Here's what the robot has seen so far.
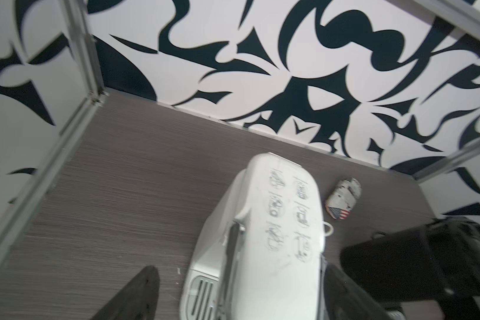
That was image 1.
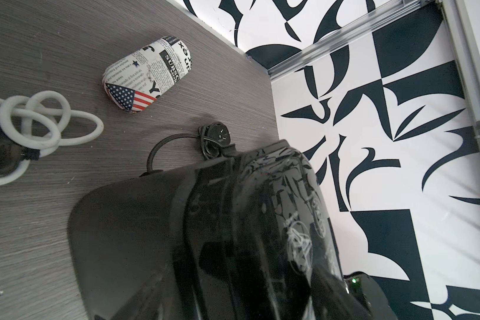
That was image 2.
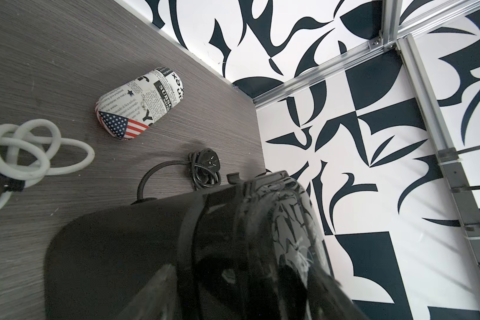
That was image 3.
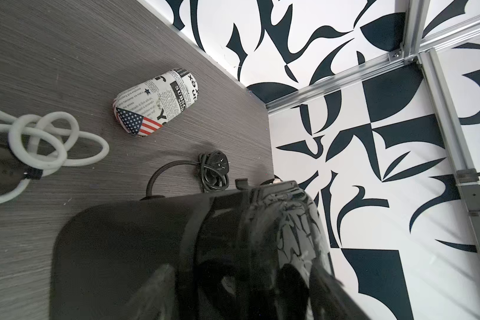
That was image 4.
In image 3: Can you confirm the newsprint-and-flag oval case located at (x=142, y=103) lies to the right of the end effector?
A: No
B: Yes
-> A
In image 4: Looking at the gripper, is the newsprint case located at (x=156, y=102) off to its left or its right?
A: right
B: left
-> B
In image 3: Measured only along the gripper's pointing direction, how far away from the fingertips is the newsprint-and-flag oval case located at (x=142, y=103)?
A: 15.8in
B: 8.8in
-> B
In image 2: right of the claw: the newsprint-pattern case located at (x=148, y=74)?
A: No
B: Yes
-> A
